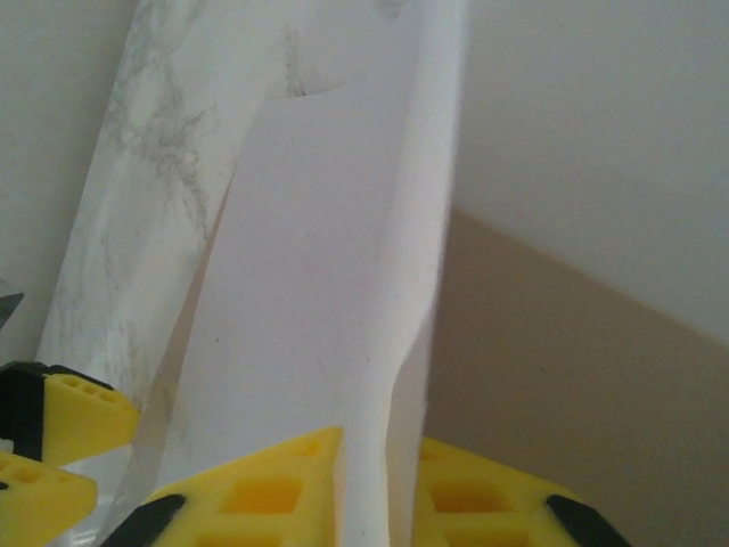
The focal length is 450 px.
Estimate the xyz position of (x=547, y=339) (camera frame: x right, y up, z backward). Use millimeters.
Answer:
(41, -14, -101)

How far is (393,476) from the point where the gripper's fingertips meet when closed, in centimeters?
2.2

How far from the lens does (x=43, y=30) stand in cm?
47.2

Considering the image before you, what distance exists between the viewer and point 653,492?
0.268 ft

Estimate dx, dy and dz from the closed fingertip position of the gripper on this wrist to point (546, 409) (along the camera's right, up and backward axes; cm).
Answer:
(3.9, 0.7, -0.5)

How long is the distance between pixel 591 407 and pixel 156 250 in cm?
28.6

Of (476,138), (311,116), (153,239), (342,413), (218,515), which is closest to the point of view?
(218,515)

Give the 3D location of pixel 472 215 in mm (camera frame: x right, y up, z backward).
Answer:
(29, 17, -121)

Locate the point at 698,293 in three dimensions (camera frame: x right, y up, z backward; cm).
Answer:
(6.2, -0.3, -8.2)

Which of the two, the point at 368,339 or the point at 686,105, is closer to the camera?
the point at 686,105

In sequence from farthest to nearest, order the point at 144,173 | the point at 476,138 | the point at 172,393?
the point at 144,173, the point at 172,393, the point at 476,138

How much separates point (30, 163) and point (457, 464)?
2.035ft

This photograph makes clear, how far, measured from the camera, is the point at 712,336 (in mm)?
80

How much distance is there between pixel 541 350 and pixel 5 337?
70.8 centimetres

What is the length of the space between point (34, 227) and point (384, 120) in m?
0.57

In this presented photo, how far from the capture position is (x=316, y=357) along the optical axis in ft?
0.53

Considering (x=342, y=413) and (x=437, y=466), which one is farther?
(x=342, y=413)

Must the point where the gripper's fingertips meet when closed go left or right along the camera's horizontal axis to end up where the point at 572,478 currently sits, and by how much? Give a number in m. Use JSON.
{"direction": "right", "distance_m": 0.043}

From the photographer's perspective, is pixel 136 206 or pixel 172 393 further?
pixel 136 206

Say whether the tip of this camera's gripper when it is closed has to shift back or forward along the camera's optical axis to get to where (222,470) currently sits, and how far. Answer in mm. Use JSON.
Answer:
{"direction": "back", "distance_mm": 21}

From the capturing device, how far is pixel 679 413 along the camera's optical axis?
0.08 m

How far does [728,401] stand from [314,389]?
11.6 cm

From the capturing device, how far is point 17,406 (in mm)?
258

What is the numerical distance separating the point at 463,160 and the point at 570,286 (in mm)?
48

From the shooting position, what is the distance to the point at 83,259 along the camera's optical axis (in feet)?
1.52

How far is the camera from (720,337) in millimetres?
79

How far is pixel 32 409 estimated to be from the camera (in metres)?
0.26
